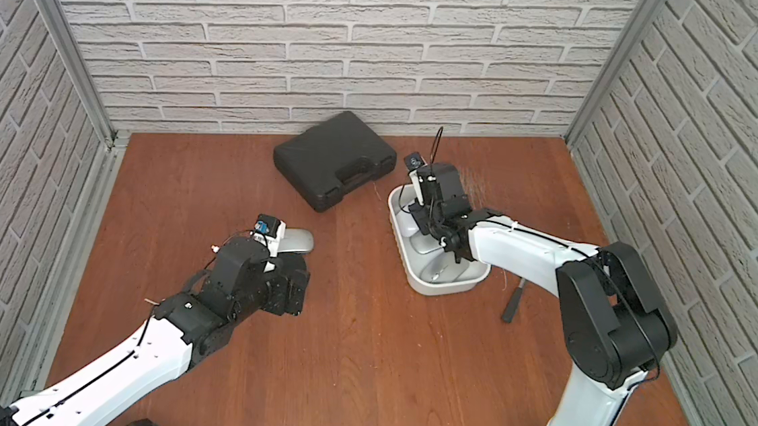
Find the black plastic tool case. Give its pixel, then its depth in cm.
(325, 162), 111.2 cm
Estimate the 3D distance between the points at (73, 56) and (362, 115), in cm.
67.4
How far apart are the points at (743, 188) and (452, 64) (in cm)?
57.2
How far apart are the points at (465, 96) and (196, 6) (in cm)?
65.0
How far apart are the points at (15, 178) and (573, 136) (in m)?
1.253
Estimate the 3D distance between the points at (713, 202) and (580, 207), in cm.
28.9
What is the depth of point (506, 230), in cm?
65.7
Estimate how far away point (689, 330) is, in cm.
87.9
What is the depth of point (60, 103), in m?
1.055
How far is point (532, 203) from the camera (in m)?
1.113
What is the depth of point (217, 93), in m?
1.175
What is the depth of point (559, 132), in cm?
126.6
